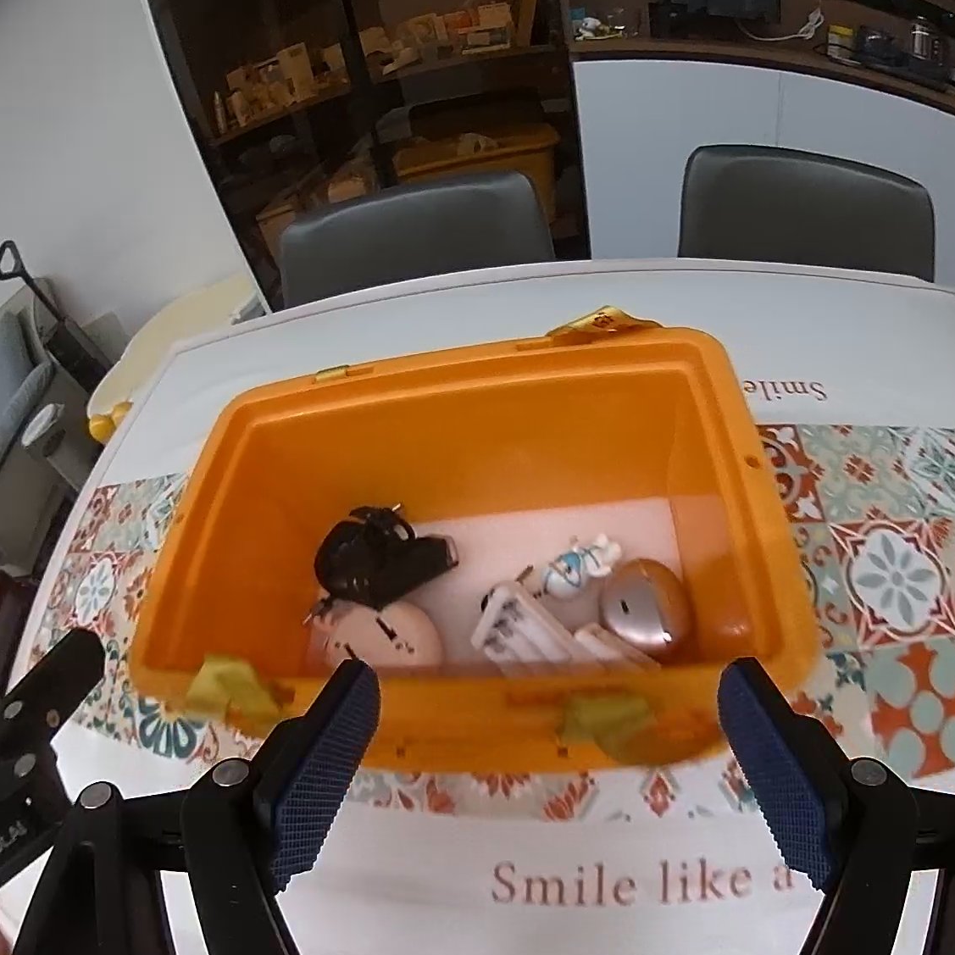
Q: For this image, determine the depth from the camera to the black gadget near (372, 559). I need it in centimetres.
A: Maybe 32.0 centimetres.
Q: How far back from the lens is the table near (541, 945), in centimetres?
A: Roughly 22.1 centimetres from the viewpoint.
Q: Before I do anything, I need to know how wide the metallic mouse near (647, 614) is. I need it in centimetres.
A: 5.7 centimetres wide.
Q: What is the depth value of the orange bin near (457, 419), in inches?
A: Maybe 11.4 inches.
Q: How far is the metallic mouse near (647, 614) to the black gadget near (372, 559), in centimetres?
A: I'd say 17.3 centimetres.
